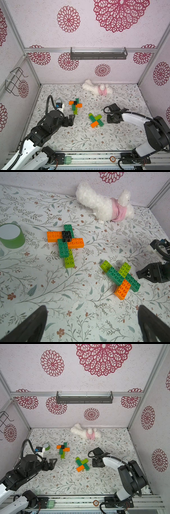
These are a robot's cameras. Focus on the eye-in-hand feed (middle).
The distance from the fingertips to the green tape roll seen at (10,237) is 0.312 metres.
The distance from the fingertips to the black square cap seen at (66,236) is 0.284 metres.
